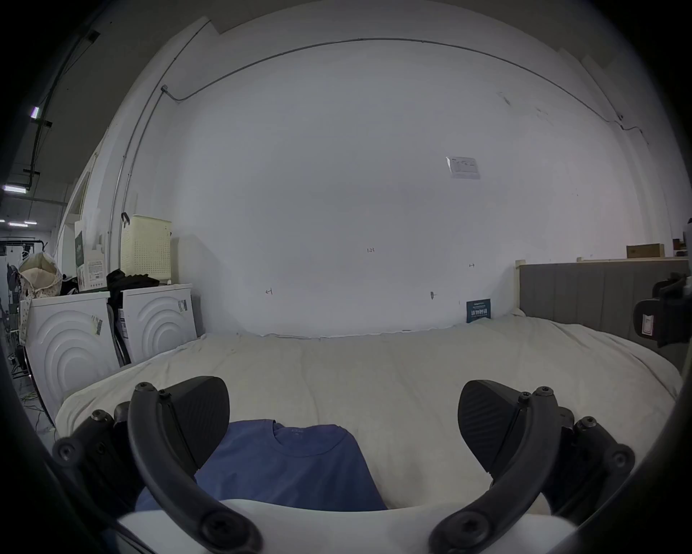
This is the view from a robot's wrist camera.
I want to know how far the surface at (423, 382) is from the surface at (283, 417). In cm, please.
38.5
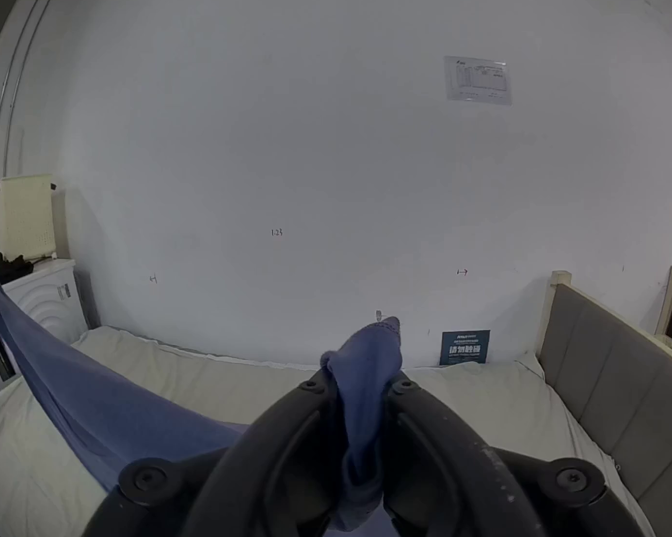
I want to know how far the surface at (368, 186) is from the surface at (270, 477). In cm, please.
82.1
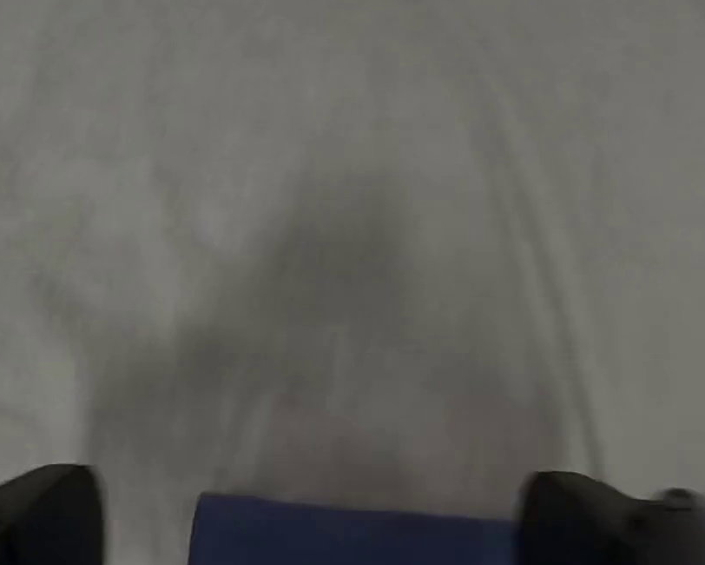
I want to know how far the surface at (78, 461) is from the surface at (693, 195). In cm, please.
27.1
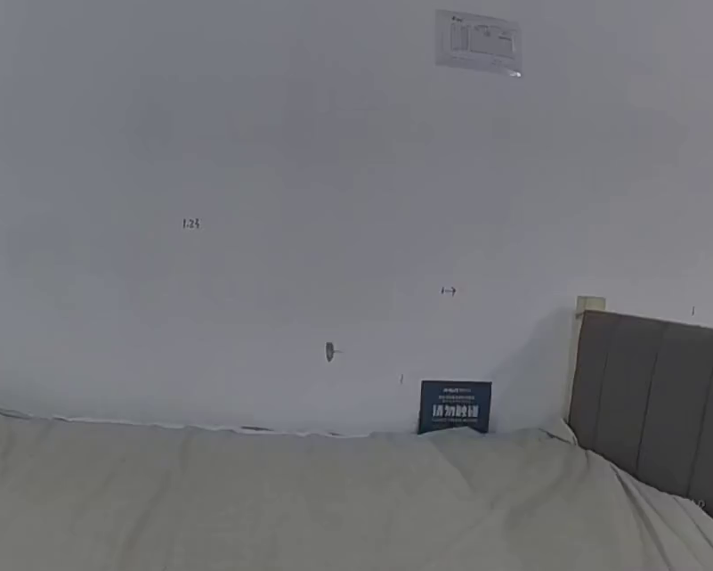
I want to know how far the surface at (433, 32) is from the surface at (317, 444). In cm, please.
101.0
